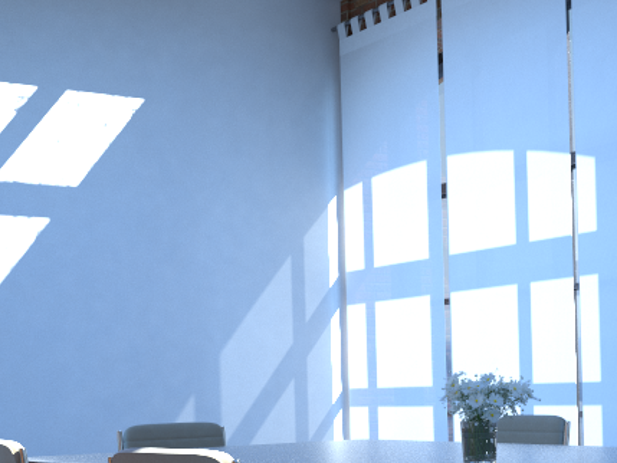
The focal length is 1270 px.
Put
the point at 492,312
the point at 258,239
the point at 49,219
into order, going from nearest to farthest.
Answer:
the point at 492,312
the point at 49,219
the point at 258,239

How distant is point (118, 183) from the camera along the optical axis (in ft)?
29.0

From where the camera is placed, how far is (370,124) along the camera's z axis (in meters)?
9.36

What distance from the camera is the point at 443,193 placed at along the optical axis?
9382 millimetres

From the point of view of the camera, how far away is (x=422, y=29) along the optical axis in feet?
29.1

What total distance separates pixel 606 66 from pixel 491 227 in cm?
134

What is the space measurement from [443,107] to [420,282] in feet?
4.99

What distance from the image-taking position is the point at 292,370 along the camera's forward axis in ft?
30.7

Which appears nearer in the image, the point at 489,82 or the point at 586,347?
the point at 586,347

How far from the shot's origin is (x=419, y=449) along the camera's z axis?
5108 millimetres

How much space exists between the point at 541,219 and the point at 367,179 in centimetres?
197

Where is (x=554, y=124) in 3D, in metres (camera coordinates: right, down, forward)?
(1.47, -0.64, 7.63)

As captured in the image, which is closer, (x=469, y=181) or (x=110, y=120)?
(x=469, y=181)

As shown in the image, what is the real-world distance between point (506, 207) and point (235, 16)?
2.67m

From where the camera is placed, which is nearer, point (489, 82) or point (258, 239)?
point (489, 82)

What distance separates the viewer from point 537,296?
25.2 feet

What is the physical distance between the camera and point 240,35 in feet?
31.1

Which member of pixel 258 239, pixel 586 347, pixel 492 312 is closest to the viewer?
pixel 586 347

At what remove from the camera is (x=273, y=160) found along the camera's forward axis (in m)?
9.48

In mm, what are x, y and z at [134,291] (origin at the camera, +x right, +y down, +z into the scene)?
(-1170, 412, 8804)

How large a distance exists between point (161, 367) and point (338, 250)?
1687mm

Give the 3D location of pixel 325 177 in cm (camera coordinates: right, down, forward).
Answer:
(14, -40, 969)

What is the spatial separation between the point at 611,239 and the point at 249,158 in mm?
3132
